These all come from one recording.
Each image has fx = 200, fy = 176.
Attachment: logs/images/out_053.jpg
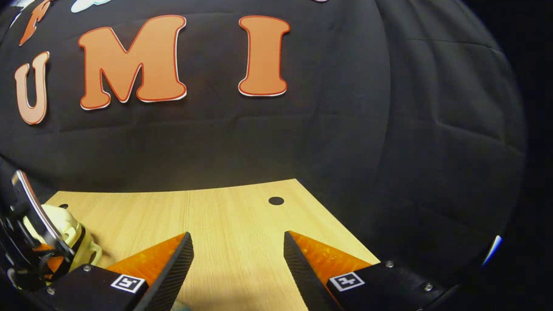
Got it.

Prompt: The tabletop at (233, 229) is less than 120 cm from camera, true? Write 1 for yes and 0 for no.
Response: 1

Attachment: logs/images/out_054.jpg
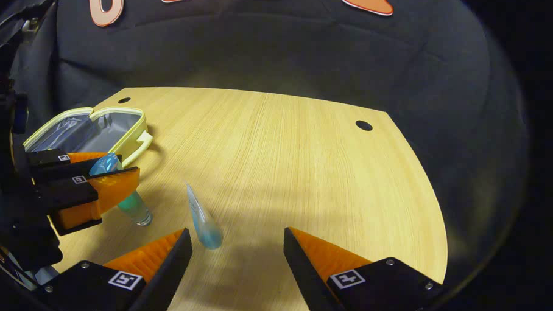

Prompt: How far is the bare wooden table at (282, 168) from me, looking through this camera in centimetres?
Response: About 37.8 cm

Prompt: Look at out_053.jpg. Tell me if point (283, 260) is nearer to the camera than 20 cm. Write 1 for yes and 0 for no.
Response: 0

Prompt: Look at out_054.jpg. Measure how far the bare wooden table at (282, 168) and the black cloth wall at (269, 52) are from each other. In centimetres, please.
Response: About 39.6 cm

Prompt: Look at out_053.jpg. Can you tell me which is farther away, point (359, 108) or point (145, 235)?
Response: Point (359, 108)

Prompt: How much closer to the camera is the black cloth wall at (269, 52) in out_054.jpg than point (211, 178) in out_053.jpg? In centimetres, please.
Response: 15.5 cm

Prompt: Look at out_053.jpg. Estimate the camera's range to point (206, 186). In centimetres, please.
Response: About 67.7 cm

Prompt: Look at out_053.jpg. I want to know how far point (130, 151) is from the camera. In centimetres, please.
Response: About 51.2 cm

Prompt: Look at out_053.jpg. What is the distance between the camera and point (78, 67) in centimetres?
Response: About 31.0 cm

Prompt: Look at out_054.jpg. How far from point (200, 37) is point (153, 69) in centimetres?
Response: About 25.3 cm

